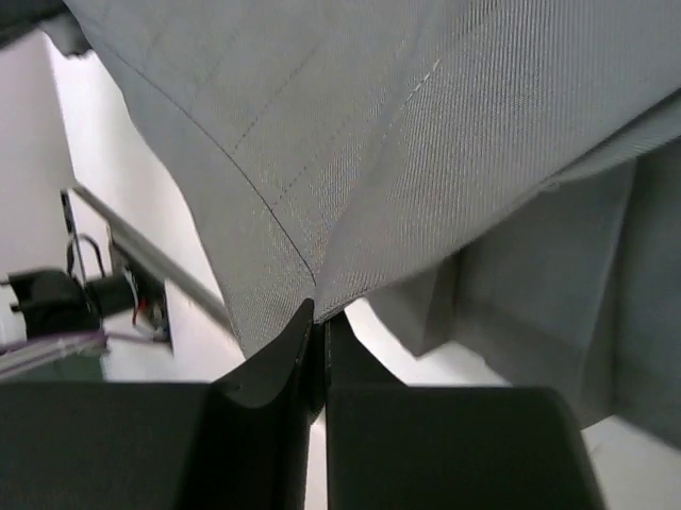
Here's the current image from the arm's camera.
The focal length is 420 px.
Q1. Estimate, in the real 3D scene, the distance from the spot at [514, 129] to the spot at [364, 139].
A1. About 2.6 inches.

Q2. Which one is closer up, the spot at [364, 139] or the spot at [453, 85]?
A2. The spot at [453, 85].

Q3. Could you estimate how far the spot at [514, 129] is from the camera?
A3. About 4.2 inches.

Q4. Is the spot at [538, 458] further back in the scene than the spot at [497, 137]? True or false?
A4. False.

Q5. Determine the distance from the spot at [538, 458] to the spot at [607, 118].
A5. About 4.0 inches.

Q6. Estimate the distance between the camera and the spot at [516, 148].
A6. About 4.2 inches.

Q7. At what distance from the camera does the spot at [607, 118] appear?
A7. About 4.0 inches.

